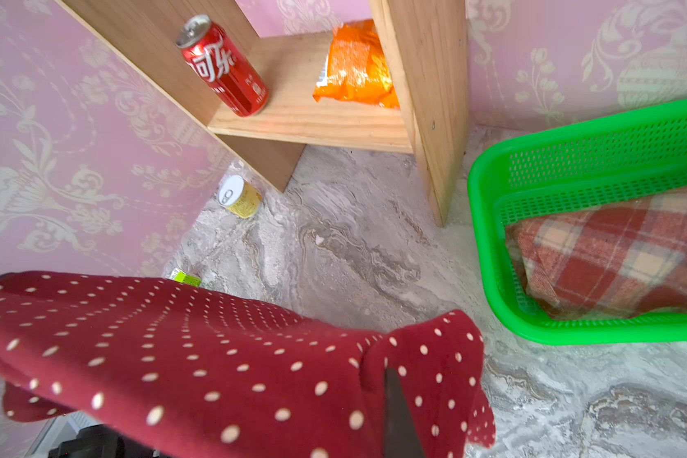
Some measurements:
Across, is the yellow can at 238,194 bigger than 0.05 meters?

Yes

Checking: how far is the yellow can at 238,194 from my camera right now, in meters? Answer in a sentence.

The yellow can at 238,194 sits 0.613 meters from the camera.

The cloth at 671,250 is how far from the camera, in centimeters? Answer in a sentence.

The distance from the camera to the cloth at 671,250 is 30.9 centimeters.

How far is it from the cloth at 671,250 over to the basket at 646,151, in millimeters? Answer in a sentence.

The estimated distance from the basket at 646,151 to the cloth at 671,250 is 174 millimeters.

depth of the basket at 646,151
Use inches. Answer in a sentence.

The z-distance from the camera to the basket at 646,151 is 16.0 inches.

